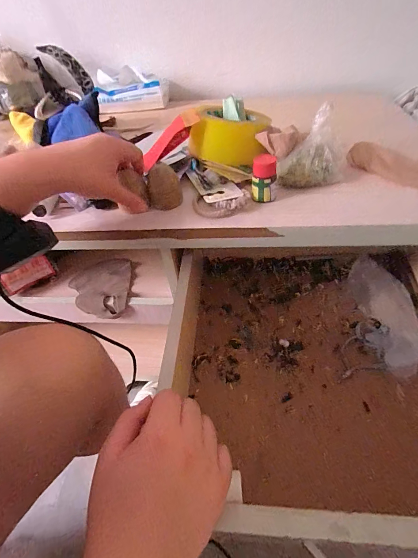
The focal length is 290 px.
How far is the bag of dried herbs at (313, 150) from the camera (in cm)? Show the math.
Endpoints: (332, 109), (277, 179)
True size: about 12.4 cm
Size in the image = sqrt((332 - 277)^2 + (179 - 109)^2) = 89 px
Distance = focal length * true size / size in the image = 290 * 12.4 / 89 = 40.4 cm
